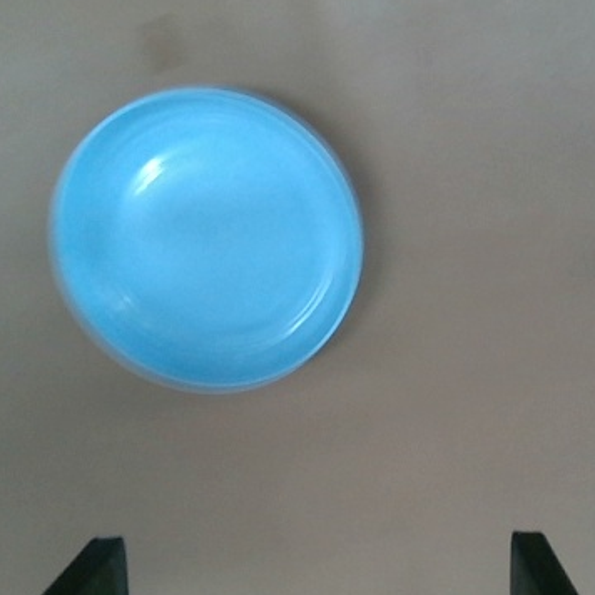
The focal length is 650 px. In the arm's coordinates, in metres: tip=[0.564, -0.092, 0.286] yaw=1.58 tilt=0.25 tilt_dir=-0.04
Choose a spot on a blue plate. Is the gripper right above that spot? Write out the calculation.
Blue plate: pixel (208, 226)
Where the gripper would land: (351, 259)
Offset right in the picture ≈ -0.097 m
Offset up in the picture ≈ 0.020 m
Picture right, in the arm's axes = (cos(yaw), sin(yaw)) = (cos(1.58), sin(1.58)) = (-0.009, 1.000)
Picture up, in the arm's axes = (-sin(yaw), cos(yaw)) = (-1.000, -0.009)
Move = offset right × picture right + offset up × picture up = -0.097 × (-0.009, 1.000) + 0.020 × (-1.000, -0.009) = (-0.019, -0.097) m
New position = tip + move = (0.564, -0.092) + (-0.019, -0.097) = (0.545, -0.189) m
Distance to move = √((-0.019)² + (-0.097)²) = 0.099 m
Lined up (within 0.02 m)? 0.099 ≥ 0.02, so no
